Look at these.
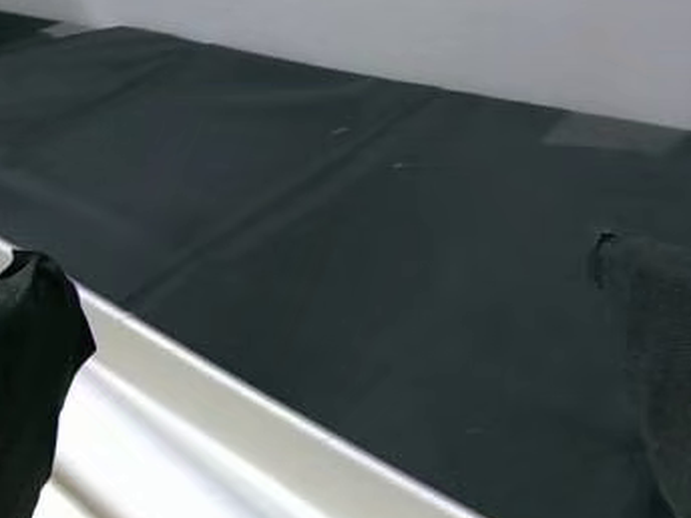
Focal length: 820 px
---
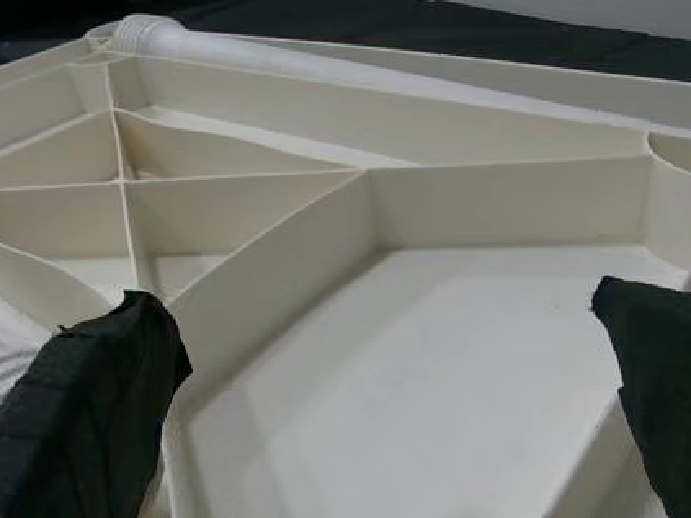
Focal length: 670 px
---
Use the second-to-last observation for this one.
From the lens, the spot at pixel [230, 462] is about 20.9 centimeters away.
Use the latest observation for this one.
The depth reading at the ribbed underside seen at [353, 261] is 24.5 centimeters.
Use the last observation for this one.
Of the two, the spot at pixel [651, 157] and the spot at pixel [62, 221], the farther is the spot at pixel [62, 221].
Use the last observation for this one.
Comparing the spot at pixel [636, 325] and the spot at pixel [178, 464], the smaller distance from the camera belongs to the spot at pixel [636, 325].
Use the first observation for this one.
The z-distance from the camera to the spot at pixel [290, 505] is 19.7 centimeters.
